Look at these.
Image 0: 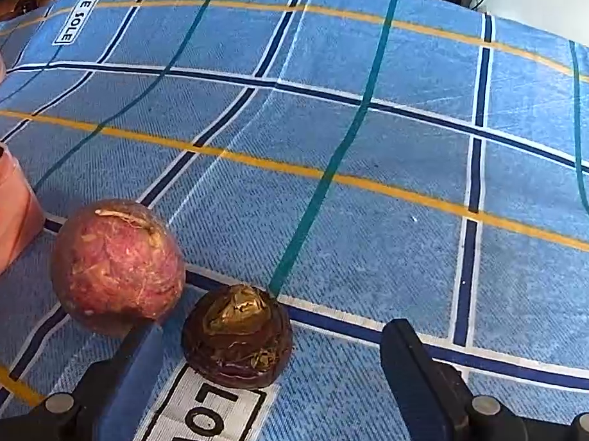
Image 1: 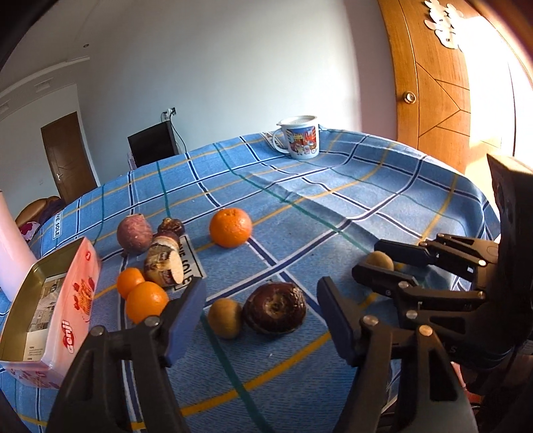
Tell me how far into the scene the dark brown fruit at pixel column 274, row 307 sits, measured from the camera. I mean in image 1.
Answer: 12cm.
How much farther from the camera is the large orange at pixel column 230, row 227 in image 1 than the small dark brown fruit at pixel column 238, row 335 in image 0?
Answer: 8cm.
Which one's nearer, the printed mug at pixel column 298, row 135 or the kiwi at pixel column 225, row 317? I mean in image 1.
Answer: The kiwi.
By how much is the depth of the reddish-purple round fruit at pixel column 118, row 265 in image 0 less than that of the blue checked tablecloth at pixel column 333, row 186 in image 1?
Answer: 19cm.
